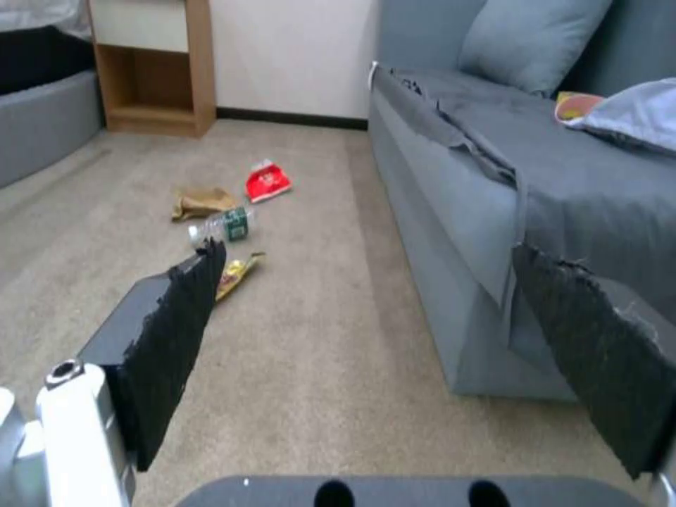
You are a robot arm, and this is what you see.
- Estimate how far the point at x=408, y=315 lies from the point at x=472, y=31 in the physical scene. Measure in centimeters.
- 115.8 cm
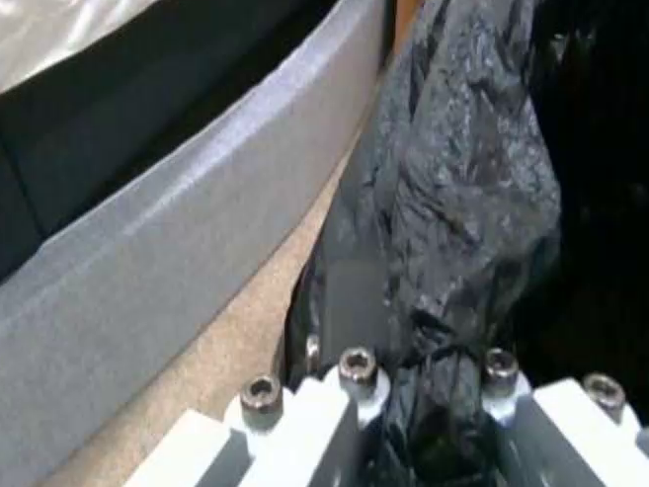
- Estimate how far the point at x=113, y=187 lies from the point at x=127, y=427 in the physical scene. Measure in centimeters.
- 20.9 cm
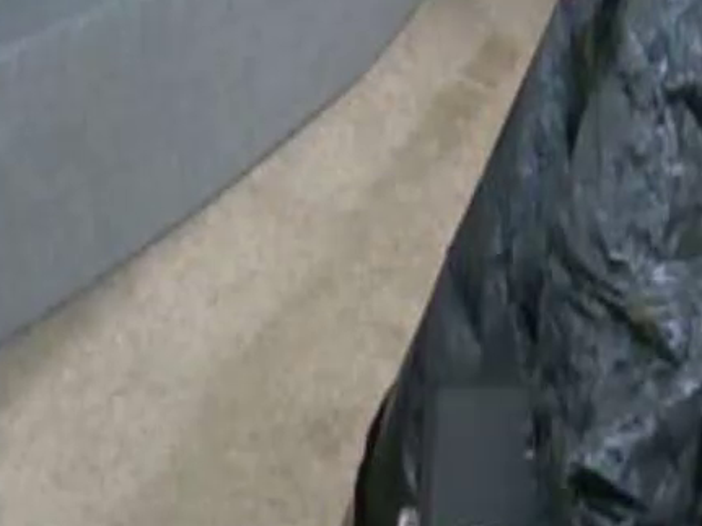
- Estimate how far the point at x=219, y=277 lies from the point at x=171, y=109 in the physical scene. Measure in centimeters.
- 10.4 cm
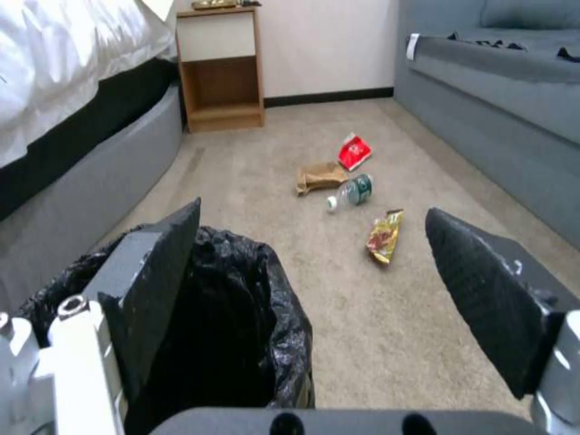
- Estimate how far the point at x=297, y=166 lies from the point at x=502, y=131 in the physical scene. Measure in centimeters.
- 68.1 cm
